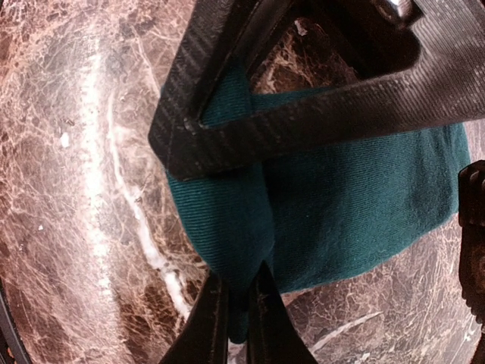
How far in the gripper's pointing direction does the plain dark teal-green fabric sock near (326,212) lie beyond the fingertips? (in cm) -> The plain dark teal-green fabric sock near (326,212): 2.6 cm.
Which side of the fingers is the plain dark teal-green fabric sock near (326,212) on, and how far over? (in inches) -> That's 1.4 in right.
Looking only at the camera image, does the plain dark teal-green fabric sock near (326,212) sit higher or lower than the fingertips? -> In the camera image, the plain dark teal-green fabric sock near (326,212) appears higher than the fingertips.
